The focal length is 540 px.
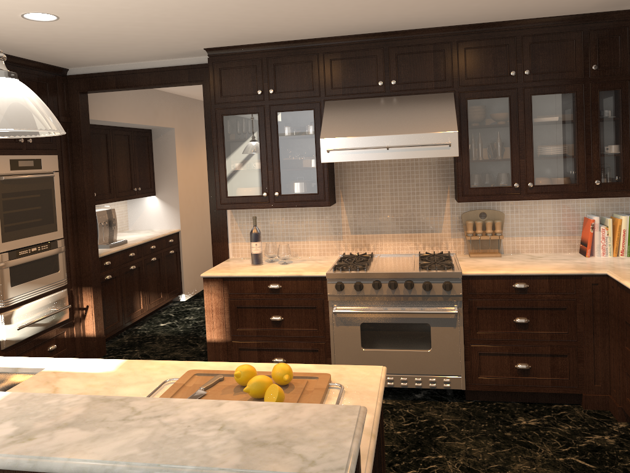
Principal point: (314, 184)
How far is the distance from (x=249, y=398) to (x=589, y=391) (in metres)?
2.72

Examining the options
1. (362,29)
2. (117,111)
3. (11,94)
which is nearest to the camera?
(11,94)

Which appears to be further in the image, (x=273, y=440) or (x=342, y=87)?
(x=342, y=87)

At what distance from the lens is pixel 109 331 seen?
521 centimetres

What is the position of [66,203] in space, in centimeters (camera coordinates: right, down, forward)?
(-214, 16, 468)

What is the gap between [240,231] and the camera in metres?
4.54

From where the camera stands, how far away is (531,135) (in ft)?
12.4

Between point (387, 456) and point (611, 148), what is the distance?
8.16 ft

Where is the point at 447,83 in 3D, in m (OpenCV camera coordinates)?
(0.95, -0.72, 3.88)

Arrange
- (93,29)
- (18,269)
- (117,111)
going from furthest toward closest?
(117,111) > (18,269) > (93,29)

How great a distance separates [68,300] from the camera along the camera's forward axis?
4.67m

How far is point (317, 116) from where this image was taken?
13.3ft

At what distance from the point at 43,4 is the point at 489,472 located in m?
3.43

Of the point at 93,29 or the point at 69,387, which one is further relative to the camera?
the point at 93,29

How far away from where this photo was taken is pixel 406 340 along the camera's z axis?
3727mm

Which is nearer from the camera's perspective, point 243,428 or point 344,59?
point 243,428

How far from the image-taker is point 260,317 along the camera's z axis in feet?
12.9

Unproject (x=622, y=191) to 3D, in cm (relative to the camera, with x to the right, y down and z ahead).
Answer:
(210, 5, 370)

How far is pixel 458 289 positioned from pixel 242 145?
1900mm

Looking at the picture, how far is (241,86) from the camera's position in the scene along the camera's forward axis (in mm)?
4172

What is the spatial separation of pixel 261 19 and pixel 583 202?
2677mm

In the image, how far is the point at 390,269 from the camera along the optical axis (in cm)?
378

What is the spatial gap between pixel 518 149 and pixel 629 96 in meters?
0.78
